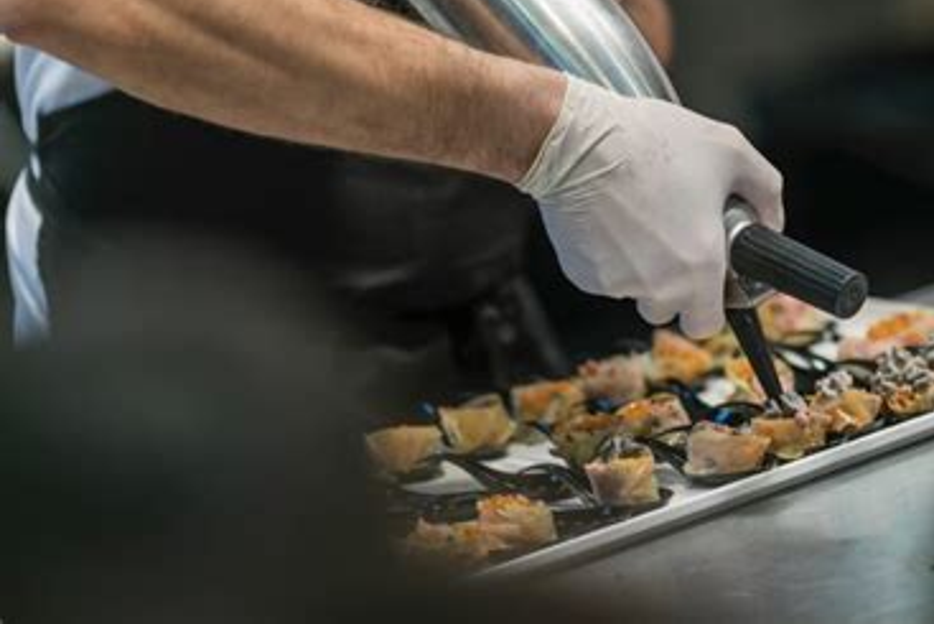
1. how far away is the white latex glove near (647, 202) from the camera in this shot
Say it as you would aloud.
Six feet
